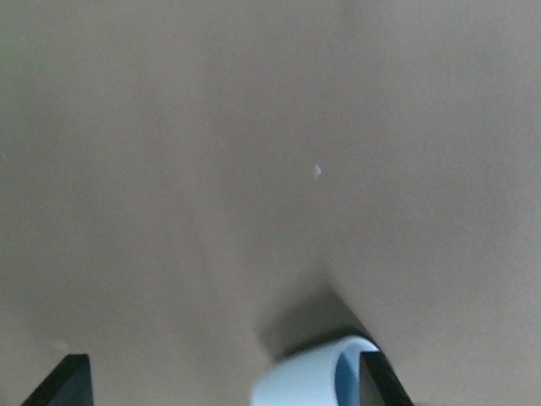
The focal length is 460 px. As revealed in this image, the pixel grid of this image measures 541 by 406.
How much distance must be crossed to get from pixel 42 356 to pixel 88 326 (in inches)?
5.76

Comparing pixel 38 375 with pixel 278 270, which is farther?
pixel 38 375

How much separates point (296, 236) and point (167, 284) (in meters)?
0.16

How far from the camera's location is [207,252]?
405 mm

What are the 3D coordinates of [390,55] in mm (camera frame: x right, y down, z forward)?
(71, -88, 274)

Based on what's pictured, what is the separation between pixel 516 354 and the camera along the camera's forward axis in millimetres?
323

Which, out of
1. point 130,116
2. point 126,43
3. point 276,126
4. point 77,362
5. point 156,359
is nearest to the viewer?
point 77,362

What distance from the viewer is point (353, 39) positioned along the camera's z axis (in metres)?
0.28

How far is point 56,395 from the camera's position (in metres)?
0.12

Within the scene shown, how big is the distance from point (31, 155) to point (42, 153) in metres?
0.02

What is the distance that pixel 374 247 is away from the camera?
0.33 metres

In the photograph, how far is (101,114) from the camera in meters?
0.39

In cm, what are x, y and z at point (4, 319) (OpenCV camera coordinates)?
(-37.3, 16.2, 62.4)

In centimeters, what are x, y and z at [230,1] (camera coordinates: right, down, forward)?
(-2.6, -13.1, 29.9)

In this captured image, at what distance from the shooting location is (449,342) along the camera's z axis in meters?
0.34

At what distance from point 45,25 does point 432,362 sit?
0.41 metres

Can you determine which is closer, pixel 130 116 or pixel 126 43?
pixel 126 43

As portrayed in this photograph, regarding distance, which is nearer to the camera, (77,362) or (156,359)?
(77,362)

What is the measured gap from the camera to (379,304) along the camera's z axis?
354 millimetres

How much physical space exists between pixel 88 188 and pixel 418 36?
322 mm

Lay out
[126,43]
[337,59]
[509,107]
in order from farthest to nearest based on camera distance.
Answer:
[126,43] → [337,59] → [509,107]

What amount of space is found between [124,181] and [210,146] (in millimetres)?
104

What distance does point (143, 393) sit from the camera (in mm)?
548
